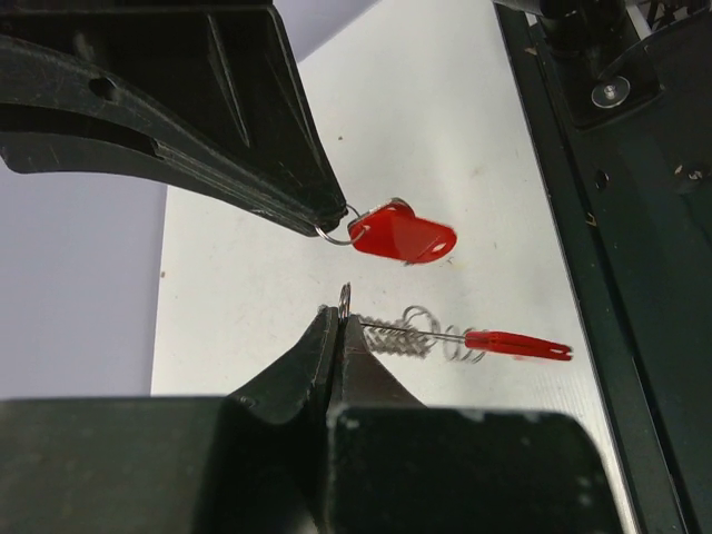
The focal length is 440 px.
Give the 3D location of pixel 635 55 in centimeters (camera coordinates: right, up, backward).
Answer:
(24.8, 19.1, -38.0)

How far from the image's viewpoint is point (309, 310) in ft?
1.854

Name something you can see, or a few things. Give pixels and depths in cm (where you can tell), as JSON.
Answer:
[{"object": "keyring", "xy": [408, 334]}, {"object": "key", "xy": [403, 237], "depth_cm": 16.3}, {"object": "red band", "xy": [518, 345]}]

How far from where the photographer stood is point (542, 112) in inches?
17.07

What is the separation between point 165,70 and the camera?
0.464ft

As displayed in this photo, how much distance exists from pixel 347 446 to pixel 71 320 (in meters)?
0.810

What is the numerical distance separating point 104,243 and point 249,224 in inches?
11.71

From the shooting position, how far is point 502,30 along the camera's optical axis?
0.485 metres

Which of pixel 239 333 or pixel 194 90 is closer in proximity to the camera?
pixel 194 90

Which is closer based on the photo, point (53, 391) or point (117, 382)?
point (53, 391)

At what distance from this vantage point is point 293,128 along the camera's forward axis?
156 mm

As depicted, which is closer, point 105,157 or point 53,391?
point 105,157

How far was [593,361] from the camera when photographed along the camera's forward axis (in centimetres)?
35.3

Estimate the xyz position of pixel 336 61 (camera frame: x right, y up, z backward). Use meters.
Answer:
(-0.026, 0.316, -0.655)

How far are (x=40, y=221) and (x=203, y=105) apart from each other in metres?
0.728

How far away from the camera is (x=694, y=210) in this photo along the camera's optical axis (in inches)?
13.10

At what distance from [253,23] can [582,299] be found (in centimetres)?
33.6

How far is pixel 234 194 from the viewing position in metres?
0.160
